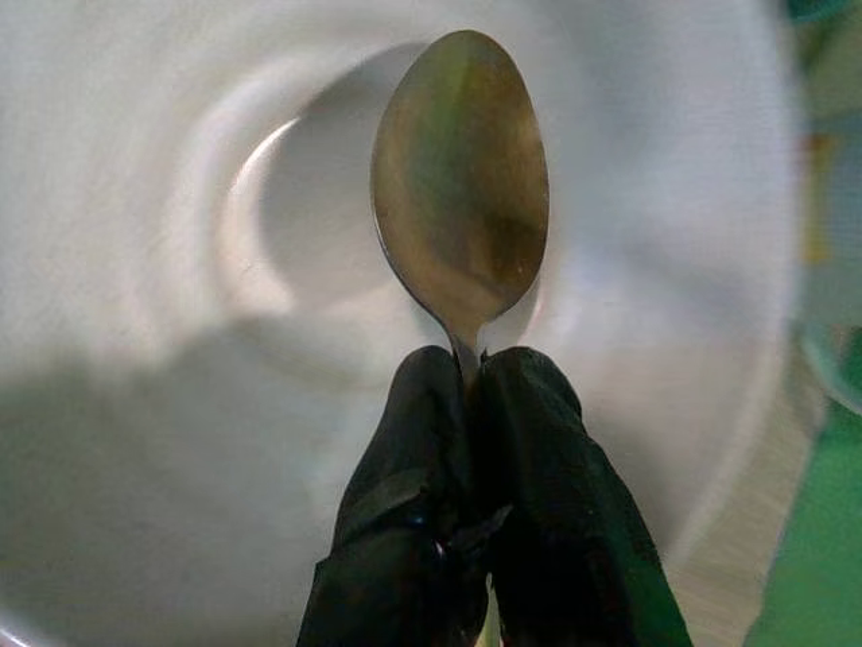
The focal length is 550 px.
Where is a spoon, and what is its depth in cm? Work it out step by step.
Pixel: (459, 171)
Opposite edges: (436, 42), (483, 325)
Span in pixels = √((483 - 436)² + (325 - 42)²) = 287 px
True span ≈ 6.1 cm
Distance from the camera = focal length × true span / span in pixels = 550 × 6.1 / 287 = 11.7 cm
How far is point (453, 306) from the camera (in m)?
0.114
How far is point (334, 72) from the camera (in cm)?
12.5
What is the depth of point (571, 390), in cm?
9.4
